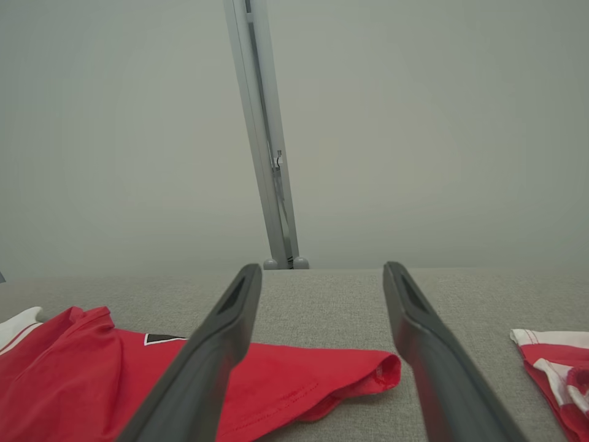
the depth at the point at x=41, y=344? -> 30.9 cm.
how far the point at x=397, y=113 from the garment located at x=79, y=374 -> 61.7 cm.
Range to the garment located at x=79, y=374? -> 24.1 cm.
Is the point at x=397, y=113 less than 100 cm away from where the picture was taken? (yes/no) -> Yes.
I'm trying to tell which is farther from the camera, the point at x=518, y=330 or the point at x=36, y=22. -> The point at x=36, y=22.
